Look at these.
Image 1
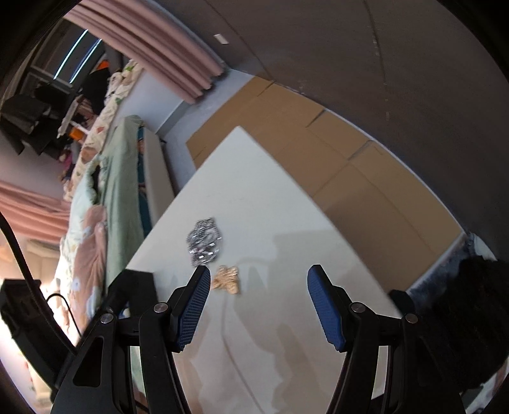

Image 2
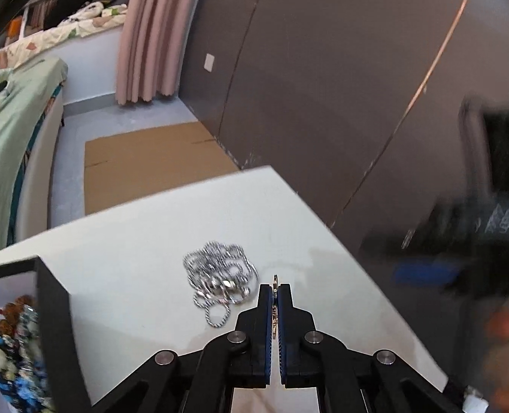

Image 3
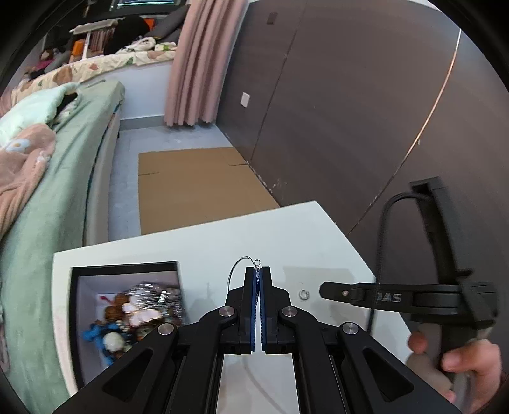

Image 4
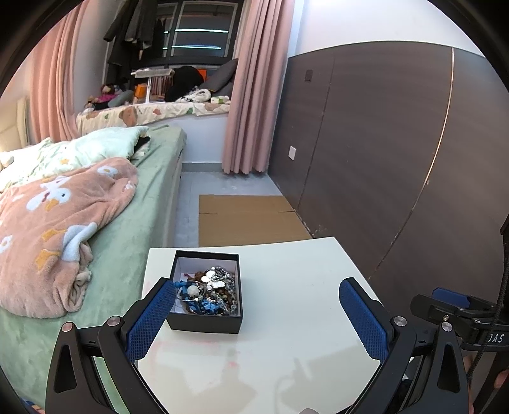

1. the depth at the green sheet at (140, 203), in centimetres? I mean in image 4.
Roughly 49.0 cm.
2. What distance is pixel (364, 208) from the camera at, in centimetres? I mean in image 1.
55.0 cm, roughly.
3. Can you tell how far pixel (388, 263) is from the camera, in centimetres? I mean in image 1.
Looks like 47.1 cm.
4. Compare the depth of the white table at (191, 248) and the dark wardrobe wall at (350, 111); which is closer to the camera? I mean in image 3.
The nearer one is the white table.
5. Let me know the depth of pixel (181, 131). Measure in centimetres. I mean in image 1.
Maybe 135.4 cm.
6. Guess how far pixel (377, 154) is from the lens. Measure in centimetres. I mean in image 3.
Looks like 52.8 cm.
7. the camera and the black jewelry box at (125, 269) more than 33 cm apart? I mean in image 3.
No
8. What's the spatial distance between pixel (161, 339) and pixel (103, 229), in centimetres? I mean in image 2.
It comes to 12.1 cm.
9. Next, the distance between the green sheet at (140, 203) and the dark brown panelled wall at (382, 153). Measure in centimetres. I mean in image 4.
89.2 cm
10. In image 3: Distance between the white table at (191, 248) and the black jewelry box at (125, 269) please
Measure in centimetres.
Around 9.9 cm.
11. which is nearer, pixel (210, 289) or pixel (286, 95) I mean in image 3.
The nearer one is pixel (210, 289).
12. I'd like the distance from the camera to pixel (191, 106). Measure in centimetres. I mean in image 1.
Somewhere near 140.9 cm.
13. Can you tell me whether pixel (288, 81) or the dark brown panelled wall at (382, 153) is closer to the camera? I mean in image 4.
The dark brown panelled wall at (382, 153) is in front.
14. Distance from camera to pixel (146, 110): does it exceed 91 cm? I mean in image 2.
Yes
